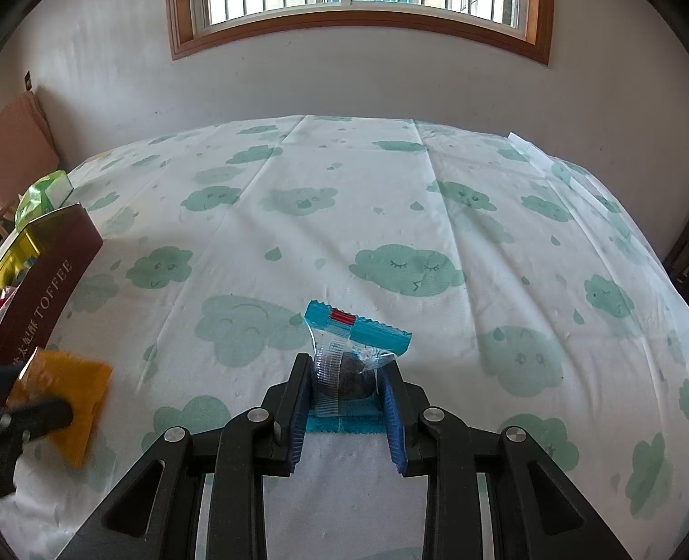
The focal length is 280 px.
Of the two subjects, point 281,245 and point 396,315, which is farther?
point 281,245

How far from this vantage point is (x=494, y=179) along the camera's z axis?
26.7cm

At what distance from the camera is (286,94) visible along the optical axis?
3.020 ft

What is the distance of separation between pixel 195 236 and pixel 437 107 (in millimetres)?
1023

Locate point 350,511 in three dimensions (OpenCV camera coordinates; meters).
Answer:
(0.003, 0.093, 0.084)

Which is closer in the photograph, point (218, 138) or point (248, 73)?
point (218, 138)

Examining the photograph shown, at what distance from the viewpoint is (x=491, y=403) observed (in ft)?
0.373

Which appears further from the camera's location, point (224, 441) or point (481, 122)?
point (481, 122)

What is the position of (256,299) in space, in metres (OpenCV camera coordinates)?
(-0.051, 0.011, 0.157)

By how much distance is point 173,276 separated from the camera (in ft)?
0.563

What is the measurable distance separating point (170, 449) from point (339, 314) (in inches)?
3.15

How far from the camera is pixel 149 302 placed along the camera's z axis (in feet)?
0.510

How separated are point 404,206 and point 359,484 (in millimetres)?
197

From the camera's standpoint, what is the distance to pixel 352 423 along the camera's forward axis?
0.344ft

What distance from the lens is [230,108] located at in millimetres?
975

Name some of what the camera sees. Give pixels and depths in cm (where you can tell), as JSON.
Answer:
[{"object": "tabletop", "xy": [432, 210], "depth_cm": 21.8}, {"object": "blue-edged clear packet", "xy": [351, 345]}]

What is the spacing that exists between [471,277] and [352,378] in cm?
11.1

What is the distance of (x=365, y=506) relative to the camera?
8.6cm
